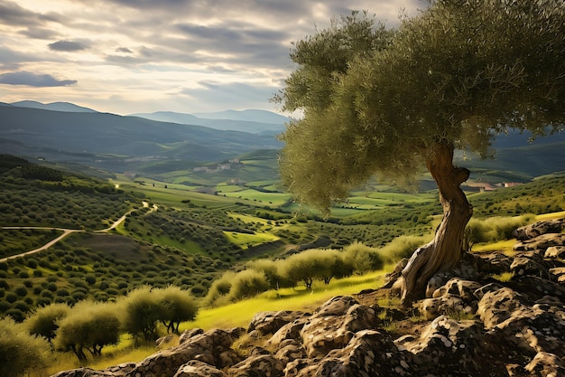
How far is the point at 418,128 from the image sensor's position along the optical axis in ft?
46.4

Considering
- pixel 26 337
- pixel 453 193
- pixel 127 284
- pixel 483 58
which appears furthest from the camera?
pixel 127 284

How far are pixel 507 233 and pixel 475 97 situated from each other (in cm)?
3018

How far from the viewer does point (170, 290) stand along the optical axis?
29359 mm

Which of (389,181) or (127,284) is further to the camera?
(127,284)

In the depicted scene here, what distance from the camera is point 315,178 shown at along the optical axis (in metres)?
17.1

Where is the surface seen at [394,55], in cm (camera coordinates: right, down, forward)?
(444, -524, 1445)

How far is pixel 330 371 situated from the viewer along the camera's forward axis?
869 centimetres

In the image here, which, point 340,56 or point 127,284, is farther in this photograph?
point 127,284

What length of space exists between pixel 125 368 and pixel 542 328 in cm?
1276

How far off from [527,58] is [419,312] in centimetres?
1024

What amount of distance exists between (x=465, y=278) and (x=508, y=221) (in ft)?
92.8

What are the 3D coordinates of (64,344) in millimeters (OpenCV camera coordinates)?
(-14601, 10460, 24516)

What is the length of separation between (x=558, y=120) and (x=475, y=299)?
8326 millimetres

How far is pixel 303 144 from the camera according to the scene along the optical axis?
1725cm

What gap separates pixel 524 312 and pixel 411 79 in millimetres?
8827

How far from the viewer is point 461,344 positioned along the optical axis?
31.6ft

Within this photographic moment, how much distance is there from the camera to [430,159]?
16.7m

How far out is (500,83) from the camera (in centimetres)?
1277

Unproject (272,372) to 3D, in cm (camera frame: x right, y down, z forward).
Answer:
(-29, 516, 1026)

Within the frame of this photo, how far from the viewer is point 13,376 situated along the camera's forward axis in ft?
64.7

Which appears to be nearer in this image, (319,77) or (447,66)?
(447,66)

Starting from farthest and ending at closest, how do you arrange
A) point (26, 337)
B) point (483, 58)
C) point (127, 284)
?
1. point (127, 284)
2. point (26, 337)
3. point (483, 58)
